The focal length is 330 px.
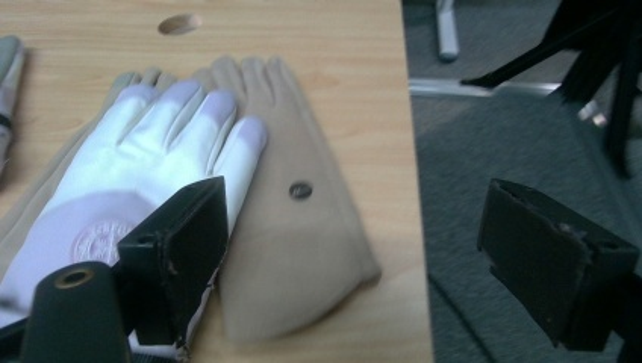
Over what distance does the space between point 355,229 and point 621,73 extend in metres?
1.22

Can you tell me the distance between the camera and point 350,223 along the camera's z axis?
0.19 meters

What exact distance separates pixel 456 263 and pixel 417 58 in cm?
89.4

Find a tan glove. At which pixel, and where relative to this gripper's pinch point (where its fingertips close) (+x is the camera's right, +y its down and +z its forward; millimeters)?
[294, 227], offset (-24, 21, 79)

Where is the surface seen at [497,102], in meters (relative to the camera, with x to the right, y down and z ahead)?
(0.640, -0.286, 1.185)

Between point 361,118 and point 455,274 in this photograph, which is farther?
point 455,274

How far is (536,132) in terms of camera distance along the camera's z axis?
1.09m

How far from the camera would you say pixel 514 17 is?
152.8 centimetres

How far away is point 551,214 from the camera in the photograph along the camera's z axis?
0.07 meters

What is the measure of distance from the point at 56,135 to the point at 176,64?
12.2 cm

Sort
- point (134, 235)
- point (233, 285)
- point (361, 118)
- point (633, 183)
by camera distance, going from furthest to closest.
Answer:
1. point (633, 183)
2. point (361, 118)
3. point (233, 285)
4. point (134, 235)

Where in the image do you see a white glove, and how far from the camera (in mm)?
[143,161], 186 mm

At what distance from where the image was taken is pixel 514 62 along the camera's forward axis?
44.67 inches

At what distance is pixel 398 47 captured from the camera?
327 mm

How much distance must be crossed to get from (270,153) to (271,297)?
9.6 centimetres

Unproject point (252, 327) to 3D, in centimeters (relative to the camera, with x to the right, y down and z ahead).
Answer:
(-3.4, 7.3, 16.3)

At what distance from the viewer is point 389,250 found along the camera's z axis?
0.20 metres

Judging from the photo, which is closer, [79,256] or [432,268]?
[79,256]

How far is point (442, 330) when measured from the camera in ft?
2.45
